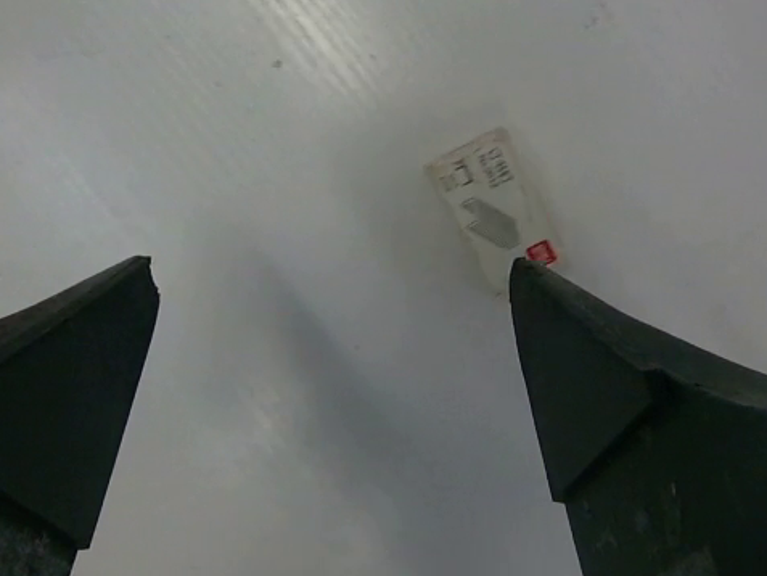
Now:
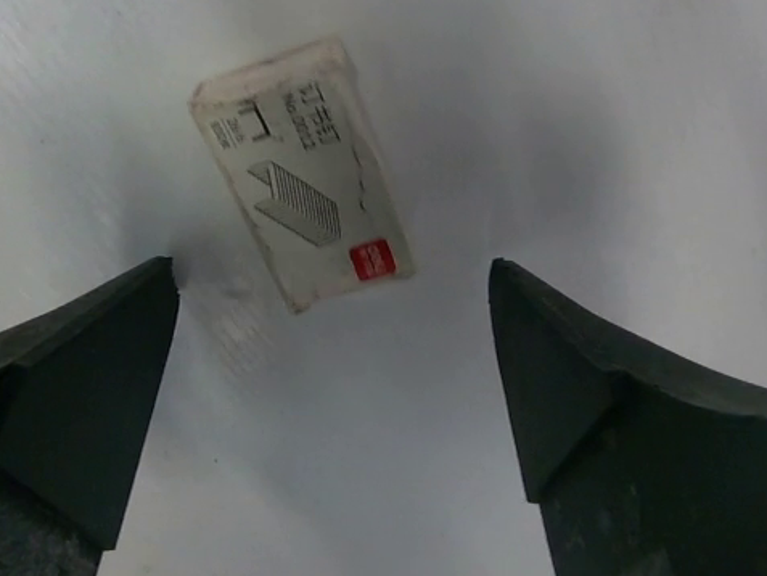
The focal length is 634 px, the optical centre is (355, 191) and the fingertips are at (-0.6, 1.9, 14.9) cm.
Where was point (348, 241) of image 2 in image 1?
[525, 243]
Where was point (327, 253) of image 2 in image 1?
[513, 253]
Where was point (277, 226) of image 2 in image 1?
[481, 238]
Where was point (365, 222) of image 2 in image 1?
[534, 230]
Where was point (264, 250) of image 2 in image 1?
[474, 255]
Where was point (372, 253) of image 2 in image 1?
[540, 250]
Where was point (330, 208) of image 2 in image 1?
[512, 223]
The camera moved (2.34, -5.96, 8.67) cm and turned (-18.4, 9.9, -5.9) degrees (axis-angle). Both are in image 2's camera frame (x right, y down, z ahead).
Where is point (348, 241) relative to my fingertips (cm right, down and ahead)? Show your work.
Match in image 1: (525, 243)
Lens distortion: small
With the camera's turn undone = (525, 243) rotated by (18.4, -9.9, 5.9) degrees = (418, 49)
Parallax in y = 49 - 241 = -192 px
Pixels from centre = 49 - 191 = -142 px
Depth = (focal length · move down - pixels from centre · move ahead) / parallax = (634 · (-5.96) - (-142) · 8.67) / (-192) = (-3778.64 - (-1231.14)) / (-192) = -2547.5 / (-192) = 13.3 cm
Right of the camera = (x - centre x) · depth / focal length = (348 - 355) · 13.3 / 634 = -0.1 cm
Down from the camera = (y - centre y) · depth / focal length = (241 - 191) · 13.3 / 634 = 1.0 cm
Offset = (right, down, depth) - fingertips = (-0.1, 1.0, 13.3) - (-0.6, 1.9, 14.9) = (0.5, -0.9, -1.6) cm
Is that point where the fingertips would close? maybe
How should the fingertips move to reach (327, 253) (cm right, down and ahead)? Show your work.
Match in image 1: (513, 253)
Lens distortion: small
With the camera's turn undone = (513, 253) rotated by (18.4, -9.9, 5.9) degrees = (405, 58)
Parallax in y = 58 - 253 = -195 px
Pixels from centre = 58 - 191 = -133 px
Depth = (focal length · move down - pixels from centre · move ahead) / parallax = (634 · (-5.96) - (-133) · 8.67) / (-195) = (-3778.64 - (-1153.11)) / (-195) = -2625.53 / (-195) = 13.5 cm
Right of the camera = (x - centre x) · depth / focal length = (327 - 355) · 13.5 / 634 = -0.6 cm
Down from the camera = (y - centre y) · depth / focal length = (253 - 191) · 13.5 / 634 = 1.3 cm
Offset = (right, down, depth) - fingertips = (-0.6, 1.3, 13.5) - (-0.6, 1.9, 14.9) = (0.0, -0.6, -1.4) cm
Is that point where the fingertips would close? maybe
